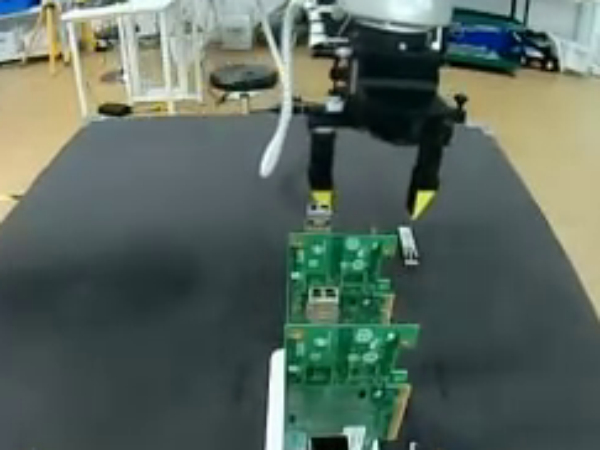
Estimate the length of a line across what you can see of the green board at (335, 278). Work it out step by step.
Actual size ≈ 6.0 cm
Edge pixels: (290, 278), (386, 278)
Apparent size = 386 - 290 = 96 px
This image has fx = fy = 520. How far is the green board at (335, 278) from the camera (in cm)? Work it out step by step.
Distance = focal length × actual size / apparent size = 520 × 6.0 / 96 = 32.5 cm
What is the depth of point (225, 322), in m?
0.458
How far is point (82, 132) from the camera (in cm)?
80.6
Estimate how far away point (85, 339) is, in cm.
44.4
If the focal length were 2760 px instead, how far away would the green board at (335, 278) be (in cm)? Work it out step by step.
Distance = focal length × actual size / apparent size = 2760 × 6.0 / 96 = 172.5 cm
